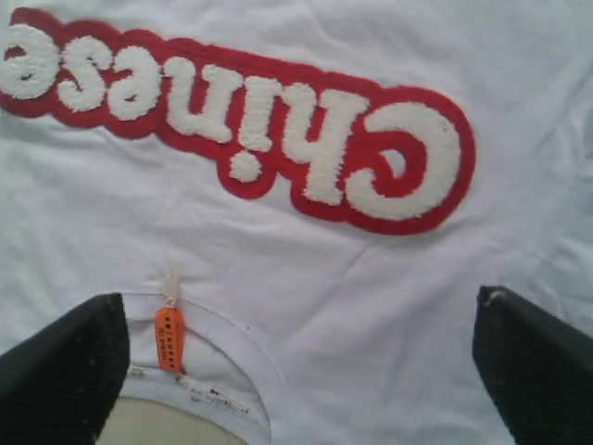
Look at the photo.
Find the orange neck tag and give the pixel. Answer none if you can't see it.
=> (169,339)
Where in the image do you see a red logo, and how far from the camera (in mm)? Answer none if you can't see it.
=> (250,117), 277 millimeters
